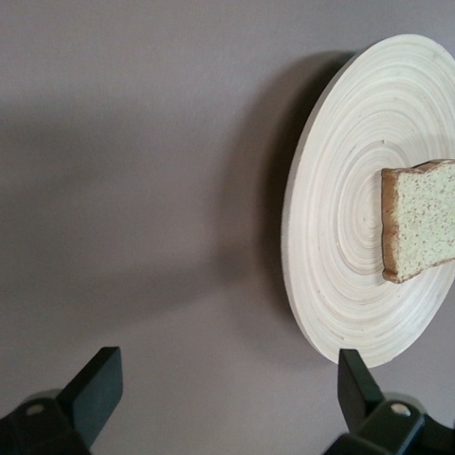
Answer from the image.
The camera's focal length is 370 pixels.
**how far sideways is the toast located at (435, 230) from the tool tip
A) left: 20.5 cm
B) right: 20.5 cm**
B

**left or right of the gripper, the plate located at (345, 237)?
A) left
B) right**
B

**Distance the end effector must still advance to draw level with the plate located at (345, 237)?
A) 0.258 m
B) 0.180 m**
B

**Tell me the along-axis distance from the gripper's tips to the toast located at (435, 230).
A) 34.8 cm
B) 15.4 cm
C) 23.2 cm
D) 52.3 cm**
C

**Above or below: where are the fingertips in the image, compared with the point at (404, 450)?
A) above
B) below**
A

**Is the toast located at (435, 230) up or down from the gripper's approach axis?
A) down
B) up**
B

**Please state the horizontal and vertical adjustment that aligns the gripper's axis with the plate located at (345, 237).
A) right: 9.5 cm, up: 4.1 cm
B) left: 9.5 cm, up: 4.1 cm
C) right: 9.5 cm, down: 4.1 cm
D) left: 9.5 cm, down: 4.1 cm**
A

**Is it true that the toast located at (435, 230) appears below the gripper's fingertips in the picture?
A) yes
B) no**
B

